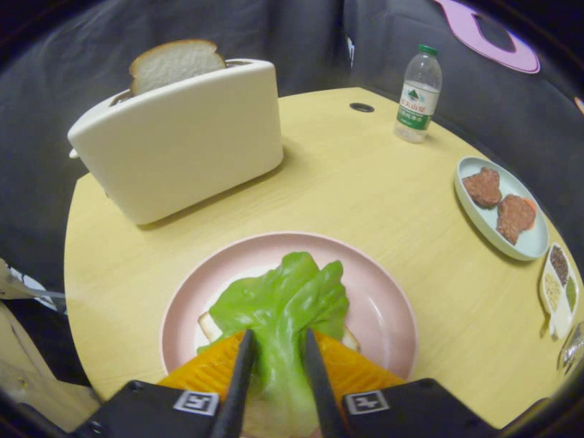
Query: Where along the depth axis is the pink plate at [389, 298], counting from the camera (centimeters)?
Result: approx. 17.3 centimeters
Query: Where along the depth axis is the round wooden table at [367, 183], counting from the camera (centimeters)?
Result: approx. 30.1 centimeters
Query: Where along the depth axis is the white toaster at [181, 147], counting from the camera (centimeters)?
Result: approx. 19.6 centimeters
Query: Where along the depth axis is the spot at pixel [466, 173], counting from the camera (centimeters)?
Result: approx. 29.5 centimeters
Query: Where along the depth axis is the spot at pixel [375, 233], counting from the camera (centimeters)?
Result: approx. 25.1 centimeters
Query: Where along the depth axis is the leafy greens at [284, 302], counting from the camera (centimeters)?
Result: approx. 14.4 centimeters
